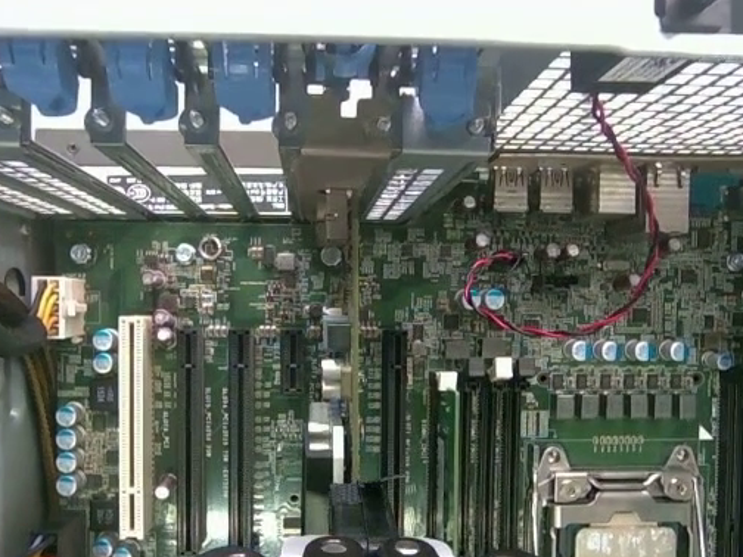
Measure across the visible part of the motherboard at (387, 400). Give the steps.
True span ≈ 27.8 cm
Edge pixels: (61, 400), (733, 400)
Apparent span = 733 − 61 = 672 px
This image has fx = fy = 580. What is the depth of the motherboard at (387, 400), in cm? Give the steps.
Distance = focal length × true span ÷ apparent span = 580 × 27.8 ÷ 672 = 24.0 cm
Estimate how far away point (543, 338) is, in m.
0.24
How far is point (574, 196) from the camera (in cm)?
22.4
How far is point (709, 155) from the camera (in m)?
0.20
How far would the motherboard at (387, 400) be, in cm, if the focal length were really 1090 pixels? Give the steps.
Distance = focal length × true span ÷ apparent span = 1090 × 27.8 ÷ 672 = 45.1 cm
